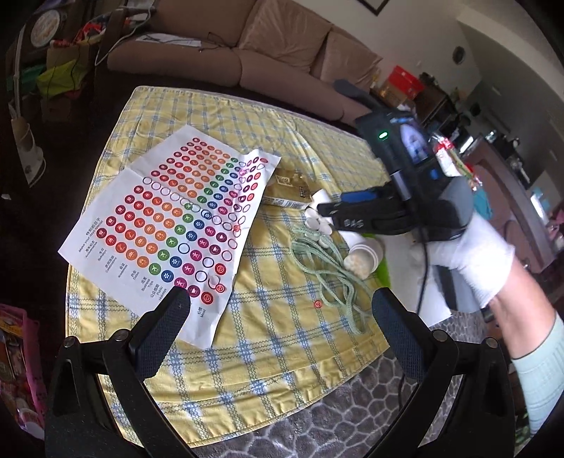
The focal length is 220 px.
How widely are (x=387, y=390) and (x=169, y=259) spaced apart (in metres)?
0.280

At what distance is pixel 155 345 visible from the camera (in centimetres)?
6.7

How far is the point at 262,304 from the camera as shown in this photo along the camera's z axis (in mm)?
191

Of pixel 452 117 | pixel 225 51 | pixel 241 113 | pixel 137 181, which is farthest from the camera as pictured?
pixel 452 117

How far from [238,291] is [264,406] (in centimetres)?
10.7

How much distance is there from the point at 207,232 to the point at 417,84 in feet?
8.393

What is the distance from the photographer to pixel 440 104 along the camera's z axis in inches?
67.26

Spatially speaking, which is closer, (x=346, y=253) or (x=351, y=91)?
(x=346, y=253)

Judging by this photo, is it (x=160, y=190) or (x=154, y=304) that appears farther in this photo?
(x=160, y=190)

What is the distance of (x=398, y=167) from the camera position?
0.147 m

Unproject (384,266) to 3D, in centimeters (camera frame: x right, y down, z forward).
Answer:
(14.8, 5.6, 28.2)

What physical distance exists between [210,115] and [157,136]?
12.8 cm

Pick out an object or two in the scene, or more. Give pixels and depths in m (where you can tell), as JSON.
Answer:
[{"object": "cord", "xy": [328, 271]}, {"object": "discs", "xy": [315, 224], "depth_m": 0.281}, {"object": "tablecloth", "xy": [282, 352], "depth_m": 0.169}, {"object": "sticker sheet", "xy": [169, 226], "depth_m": 0.187}]

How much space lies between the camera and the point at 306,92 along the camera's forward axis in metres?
0.962

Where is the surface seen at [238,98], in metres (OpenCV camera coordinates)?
(-0.098, -0.303, 0.443)

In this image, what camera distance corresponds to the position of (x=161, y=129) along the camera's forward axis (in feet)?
0.852

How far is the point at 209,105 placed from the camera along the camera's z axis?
360 millimetres

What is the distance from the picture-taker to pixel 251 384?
141 mm
